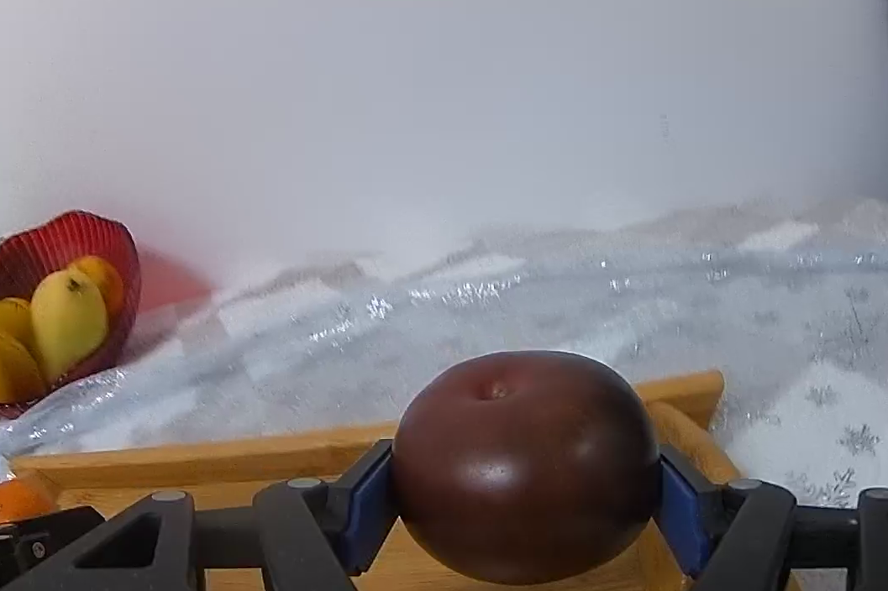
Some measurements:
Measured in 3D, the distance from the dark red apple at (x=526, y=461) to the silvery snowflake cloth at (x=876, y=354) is 23 cm.
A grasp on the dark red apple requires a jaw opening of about 5 cm.
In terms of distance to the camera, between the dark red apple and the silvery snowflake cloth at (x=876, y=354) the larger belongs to the silvery snowflake cloth.
